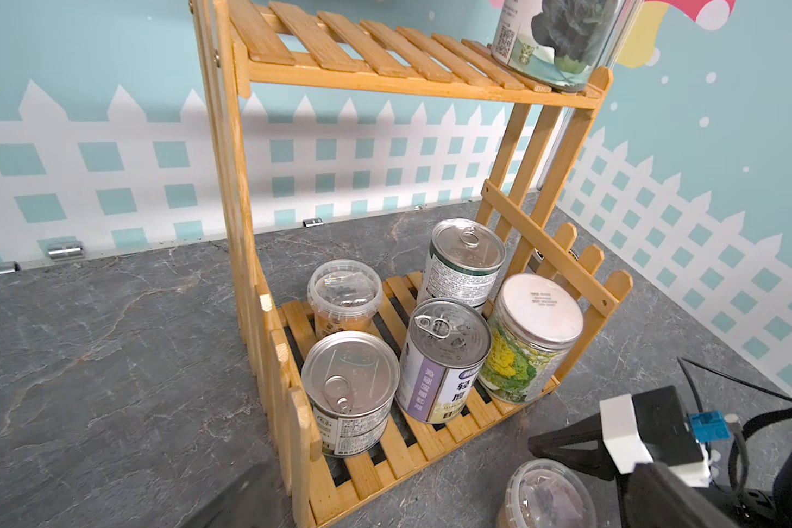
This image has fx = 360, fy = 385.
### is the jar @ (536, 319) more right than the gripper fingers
Yes.

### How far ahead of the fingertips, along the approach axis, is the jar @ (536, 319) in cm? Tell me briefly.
It's 21.9cm.

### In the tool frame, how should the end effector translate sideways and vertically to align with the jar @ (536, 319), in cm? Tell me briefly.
Go 7.9cm right and 9.1cm down.

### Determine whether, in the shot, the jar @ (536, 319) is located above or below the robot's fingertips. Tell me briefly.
In the shot, the jar @ (536, 319) is above the robot's fingertips.

